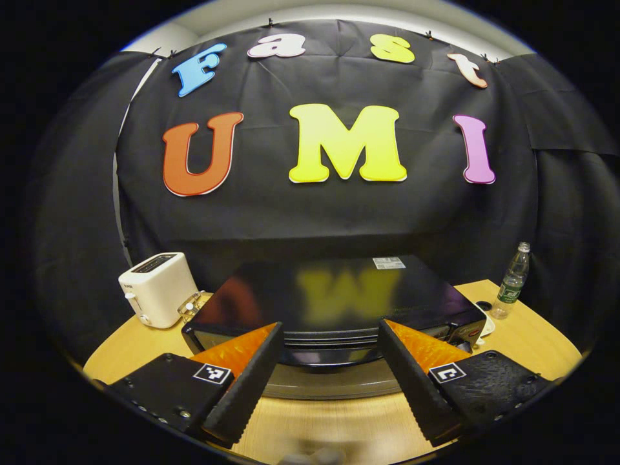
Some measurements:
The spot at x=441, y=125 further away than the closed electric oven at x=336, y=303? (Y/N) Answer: Y
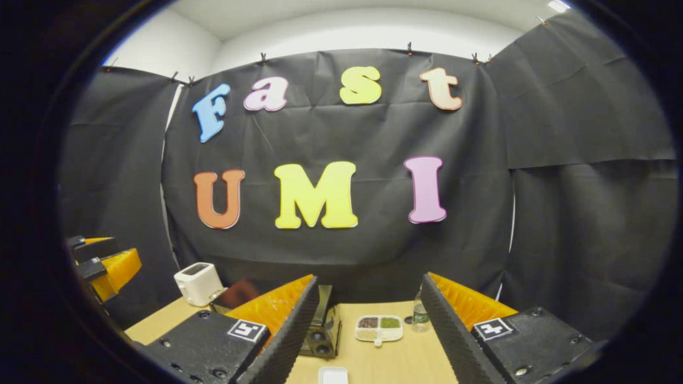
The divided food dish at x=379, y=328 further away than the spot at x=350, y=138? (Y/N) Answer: N
